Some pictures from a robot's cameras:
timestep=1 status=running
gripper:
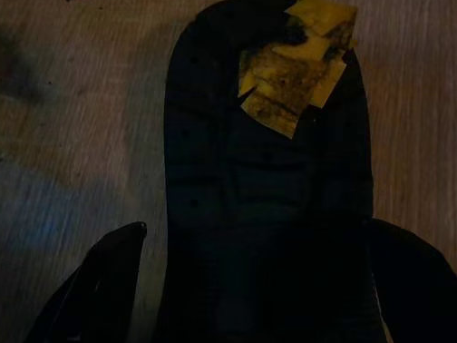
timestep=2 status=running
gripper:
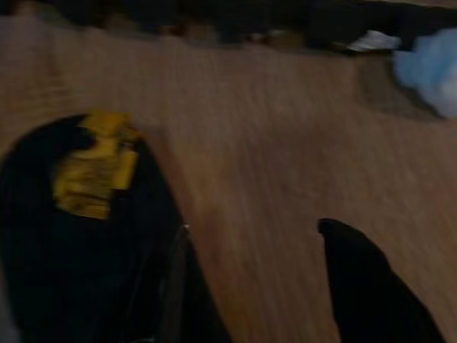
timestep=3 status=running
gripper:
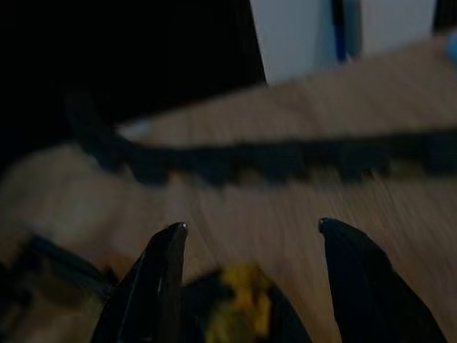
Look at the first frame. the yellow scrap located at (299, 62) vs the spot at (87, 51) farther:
The spot at (87, 51)
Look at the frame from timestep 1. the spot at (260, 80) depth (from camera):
5.6 in
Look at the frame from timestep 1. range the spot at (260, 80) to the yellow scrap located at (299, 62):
0.7 in
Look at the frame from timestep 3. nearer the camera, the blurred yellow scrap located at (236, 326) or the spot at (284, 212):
The blurred yellow scrap located at (236, 326)
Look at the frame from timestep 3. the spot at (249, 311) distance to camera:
7.3 in
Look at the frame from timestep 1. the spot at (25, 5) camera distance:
7.1 in
